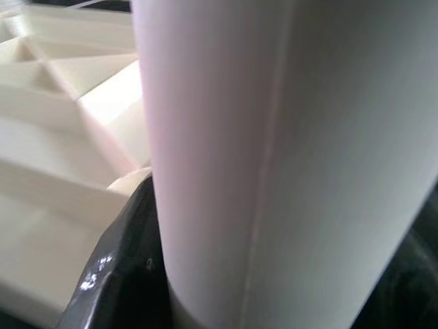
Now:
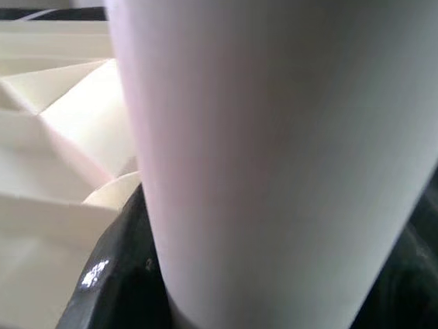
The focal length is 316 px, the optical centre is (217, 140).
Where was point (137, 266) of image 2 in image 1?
on the gripper
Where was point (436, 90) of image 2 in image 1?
out of view
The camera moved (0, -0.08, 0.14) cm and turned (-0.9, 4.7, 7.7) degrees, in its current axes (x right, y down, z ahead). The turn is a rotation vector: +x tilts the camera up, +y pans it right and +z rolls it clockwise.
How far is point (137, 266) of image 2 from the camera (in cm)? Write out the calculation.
Match in image 1: it moves with the camera, so can't triangulate
Depth ~ 5.8 cm
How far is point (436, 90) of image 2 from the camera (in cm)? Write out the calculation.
Match in image 1: out of view, so can't triangulate
Depth ~ 4.4 cm
